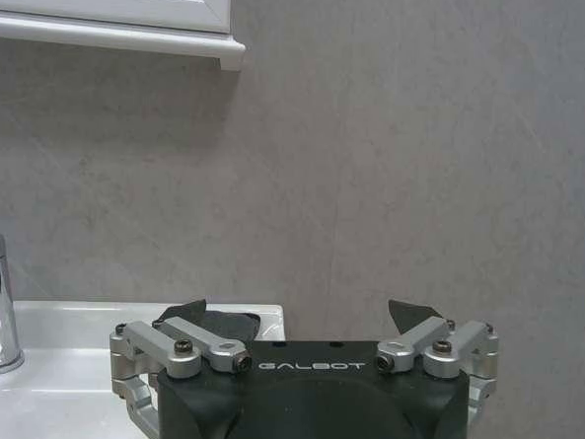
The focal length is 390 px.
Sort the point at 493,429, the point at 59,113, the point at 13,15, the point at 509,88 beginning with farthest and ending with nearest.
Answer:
the point at 493,429 → the point at 509,88 → the point at 59,113 → the point at 13,15

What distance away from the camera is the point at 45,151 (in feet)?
1.762

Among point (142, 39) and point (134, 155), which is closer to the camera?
point (142, 39)

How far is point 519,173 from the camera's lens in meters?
0.669

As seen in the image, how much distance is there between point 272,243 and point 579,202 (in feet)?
1.828

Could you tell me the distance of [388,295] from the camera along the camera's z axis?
0.680 meters

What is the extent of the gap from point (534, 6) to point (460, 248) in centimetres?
40.2

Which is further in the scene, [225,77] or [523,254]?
[523,254]

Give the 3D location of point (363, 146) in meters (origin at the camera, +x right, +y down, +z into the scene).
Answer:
(0.112, -0.116, 0.614)

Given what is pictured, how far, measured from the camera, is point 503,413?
2.546ft

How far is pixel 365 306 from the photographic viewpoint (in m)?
0.675

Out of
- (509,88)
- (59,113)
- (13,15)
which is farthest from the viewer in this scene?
(509,88)

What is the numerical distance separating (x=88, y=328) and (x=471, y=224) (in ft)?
2.135

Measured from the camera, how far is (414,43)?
23.35 inches

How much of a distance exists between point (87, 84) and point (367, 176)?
0.438 meters

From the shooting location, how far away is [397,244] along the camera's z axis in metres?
0.659

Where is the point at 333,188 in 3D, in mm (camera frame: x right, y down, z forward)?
(65, -49, 620)

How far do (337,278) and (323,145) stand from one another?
224 mm

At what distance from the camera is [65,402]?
492 millimetres

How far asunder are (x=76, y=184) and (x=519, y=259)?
29.76 inches

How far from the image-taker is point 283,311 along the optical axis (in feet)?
2.140

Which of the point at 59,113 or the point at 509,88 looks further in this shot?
the point at 509,88

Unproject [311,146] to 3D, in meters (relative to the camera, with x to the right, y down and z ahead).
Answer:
(0.028, -0.114, 0.599)
